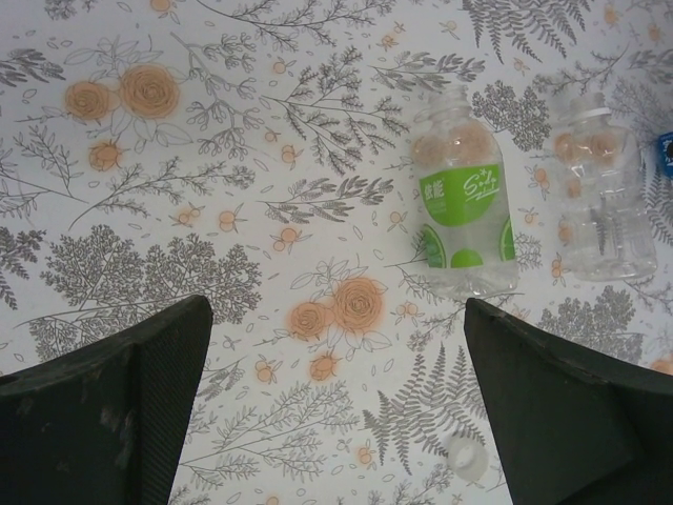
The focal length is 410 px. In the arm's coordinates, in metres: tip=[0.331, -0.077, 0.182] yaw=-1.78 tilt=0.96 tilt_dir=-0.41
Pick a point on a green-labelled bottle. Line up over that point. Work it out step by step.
Green-labelled bottle: at (463, 210)
Spot straight below the gripper: (277, 292)
Offset right in the picture ≈ 0.125 m
Offset up in the picture ≈ 0.058 m
Picture right, in the arm's axes = (cos(yaw), sin(yaw)) = (cos(-1.78), sin(-1.78)) = (-0.208, -0.978)
Picture up, in the arm's axes = (-sin(yaw), cos(yaw)) = (0.978, -0.208)
Move = offset right * picture right + offset up * picture up = 0.125 * (-0.208, -0.978) + 0.058 * (0.978, -0.208) = (0.031, -0.134) m
New position = tip + move = (0.331, -0.077) + (0.031, -0.134) = (0.362, -0.211) m
Distance to move = sqrt(0.031^2 + (-0.134)^2) = 0.138 m
Already lined up (within 0.02 m)? 0.138 >= 0.02, so no
